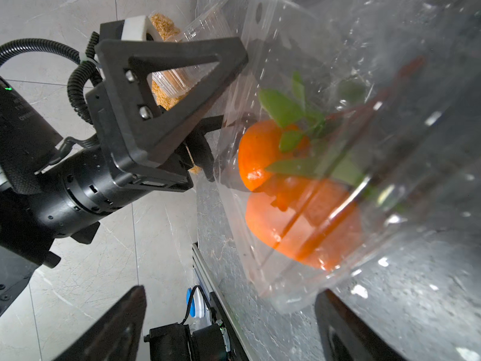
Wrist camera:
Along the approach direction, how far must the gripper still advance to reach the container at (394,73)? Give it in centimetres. 6.5 cm
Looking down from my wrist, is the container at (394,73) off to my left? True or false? false
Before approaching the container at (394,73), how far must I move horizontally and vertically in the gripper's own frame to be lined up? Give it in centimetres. 9.0 cm right, 8.8 cm up
